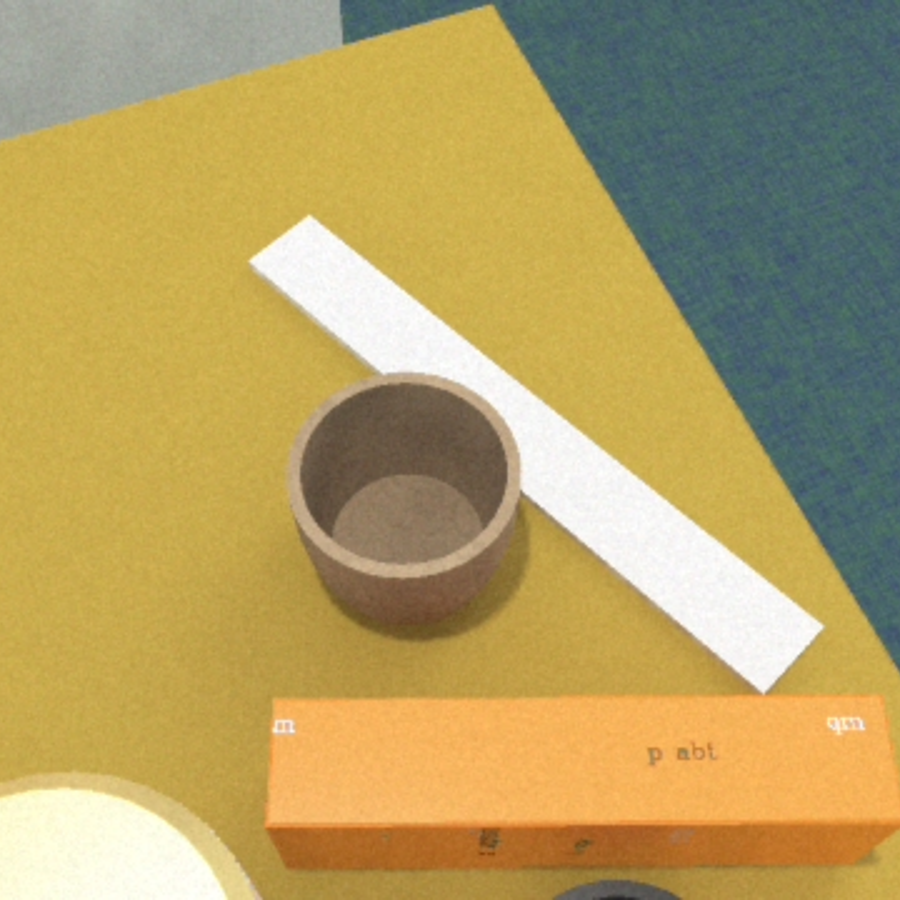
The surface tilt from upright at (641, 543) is 90 degrees.
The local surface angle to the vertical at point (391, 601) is 5 degrees.
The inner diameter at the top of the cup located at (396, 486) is 0.052 metres.
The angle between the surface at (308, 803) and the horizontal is 0 degrees.
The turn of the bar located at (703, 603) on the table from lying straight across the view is 44 degrees.
